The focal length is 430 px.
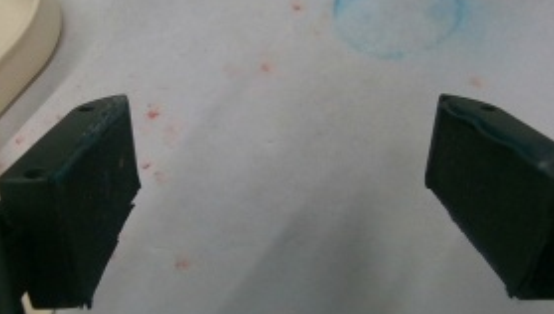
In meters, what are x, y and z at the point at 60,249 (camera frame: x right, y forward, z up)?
(-0.039, 0.077, -0.017)

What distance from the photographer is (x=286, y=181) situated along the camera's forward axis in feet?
0.457

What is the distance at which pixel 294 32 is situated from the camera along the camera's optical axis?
0.533 ft

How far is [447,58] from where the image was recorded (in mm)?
145

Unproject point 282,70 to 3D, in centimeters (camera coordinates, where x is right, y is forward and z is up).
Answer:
(0.2, 15.7, 3.1)

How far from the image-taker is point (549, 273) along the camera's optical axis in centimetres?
7.4

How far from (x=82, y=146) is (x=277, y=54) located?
9.3cm

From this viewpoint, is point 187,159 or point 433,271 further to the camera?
point 187,159

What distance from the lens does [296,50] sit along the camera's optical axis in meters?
0.159

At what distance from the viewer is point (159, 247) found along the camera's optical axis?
0.139m

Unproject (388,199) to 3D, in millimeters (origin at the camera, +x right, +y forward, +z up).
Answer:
(33, 131, -13)

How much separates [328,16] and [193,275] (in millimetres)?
104

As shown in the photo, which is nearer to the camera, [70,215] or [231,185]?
[70,215]

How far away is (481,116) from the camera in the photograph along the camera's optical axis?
0.086 meters

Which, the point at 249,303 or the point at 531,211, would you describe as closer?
the point at 531,211

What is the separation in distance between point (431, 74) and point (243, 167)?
2.75 inches

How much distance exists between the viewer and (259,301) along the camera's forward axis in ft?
0.413

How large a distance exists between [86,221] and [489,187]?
0.254ft

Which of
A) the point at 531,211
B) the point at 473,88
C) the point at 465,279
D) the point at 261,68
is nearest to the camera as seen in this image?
the point at 531,211

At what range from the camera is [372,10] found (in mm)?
159

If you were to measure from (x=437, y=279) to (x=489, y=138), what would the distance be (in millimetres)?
54

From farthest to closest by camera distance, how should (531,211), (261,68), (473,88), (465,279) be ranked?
(261,68)
(473,88)
(465,279)
(531,211)

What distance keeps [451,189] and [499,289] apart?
40mm
